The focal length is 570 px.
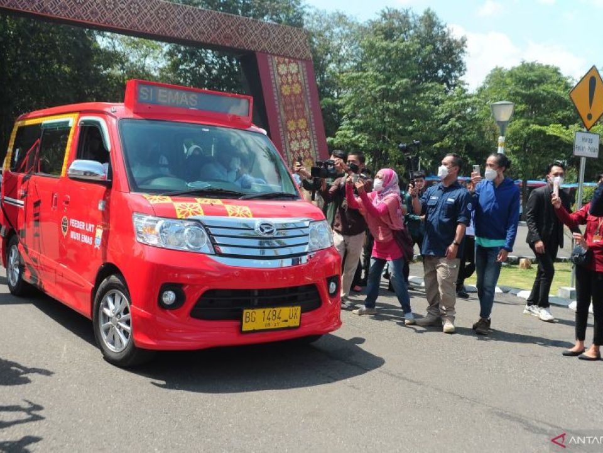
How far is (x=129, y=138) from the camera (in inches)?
196

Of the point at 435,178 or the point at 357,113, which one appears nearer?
the point at 357,113

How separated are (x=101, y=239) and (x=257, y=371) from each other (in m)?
1.72

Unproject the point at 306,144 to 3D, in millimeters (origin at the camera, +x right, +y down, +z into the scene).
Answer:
(191, -2936, 20266)

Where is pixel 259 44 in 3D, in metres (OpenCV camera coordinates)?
(-1.40, -6.02, 18.73)

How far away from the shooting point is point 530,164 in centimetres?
4075

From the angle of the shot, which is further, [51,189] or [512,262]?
[512,262]

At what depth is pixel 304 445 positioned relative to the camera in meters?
3.35

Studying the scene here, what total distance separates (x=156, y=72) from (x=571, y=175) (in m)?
36.8

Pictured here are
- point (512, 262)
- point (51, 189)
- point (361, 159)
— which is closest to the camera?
point (51, 189)

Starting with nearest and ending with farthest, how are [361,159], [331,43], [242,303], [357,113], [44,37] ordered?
1. [242,303]
2. [361,159]
3. [44,37]
4. [357,113]
5. [331,43]

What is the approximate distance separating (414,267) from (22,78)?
23.2 meters

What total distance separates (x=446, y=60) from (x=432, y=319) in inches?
1761

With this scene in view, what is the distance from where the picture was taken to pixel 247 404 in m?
3.97

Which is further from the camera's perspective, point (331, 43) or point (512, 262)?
point (331, 43)

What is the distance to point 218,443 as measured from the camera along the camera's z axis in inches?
132

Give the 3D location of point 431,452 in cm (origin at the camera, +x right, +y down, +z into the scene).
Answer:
(77, 133, 333)

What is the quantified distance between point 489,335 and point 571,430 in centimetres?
274

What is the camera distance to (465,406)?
411 cm

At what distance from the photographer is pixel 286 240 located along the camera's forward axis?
462cm

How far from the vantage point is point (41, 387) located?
13.6 ft

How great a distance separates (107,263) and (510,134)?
132 feet

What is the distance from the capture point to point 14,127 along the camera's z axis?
25.4 ft
